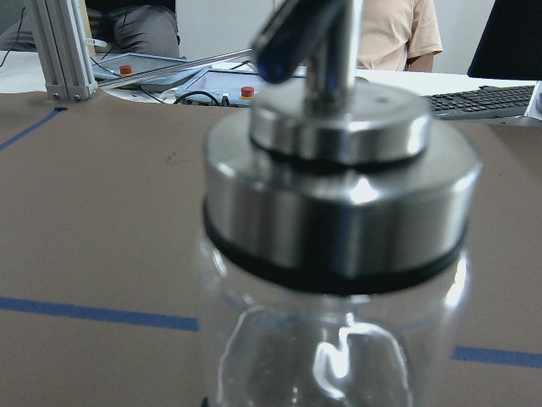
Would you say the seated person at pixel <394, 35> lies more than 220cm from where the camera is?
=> no
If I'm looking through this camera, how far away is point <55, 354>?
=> 23.1cm
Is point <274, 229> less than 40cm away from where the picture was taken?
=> yes
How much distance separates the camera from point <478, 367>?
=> 23.1cm
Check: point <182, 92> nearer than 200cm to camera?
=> yes
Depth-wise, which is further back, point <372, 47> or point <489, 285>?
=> point <372, 47>
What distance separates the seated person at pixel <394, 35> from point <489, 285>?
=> 133.3cm
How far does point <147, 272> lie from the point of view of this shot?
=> 29.1cm
